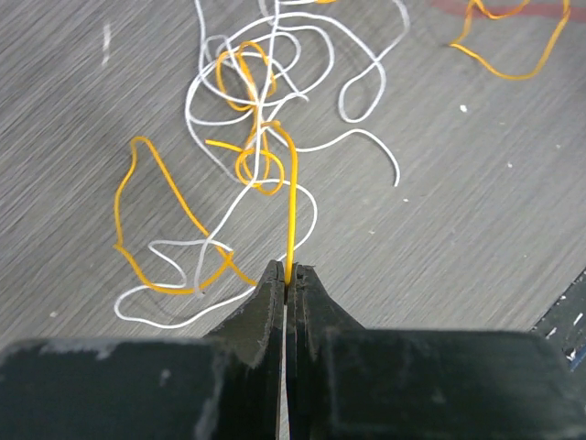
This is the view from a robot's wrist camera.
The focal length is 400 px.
If you stretched a string from pixel (200, 38) straight to pixel (266, 274), how long would it be? Use cm. Return JSON.
Answer: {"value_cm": 17.2}
Depth comparison between pixel (266, 274) and pixel (32, 232): which is farther? Return JSON.
Answer: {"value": "pixel (32, 232)"}
Quick one: depth of pixel (200, 38)? Use cm. Return JSON.
Answer: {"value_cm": 23.6}
Could you estimate how far pixel (406, 123) is from the camera? Use cm. Return JSON.
Answer: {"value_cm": 27.9}
Given pixel (67, 360) and pixel (236, 111), return the one closer to the camera. Return JSON.
Answer: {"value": "pixel (67, 360)"}
how far away is pixel (236, 111) from pixel (353, 126)
Use cm. Return JSON.
Answer: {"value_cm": 8.0}
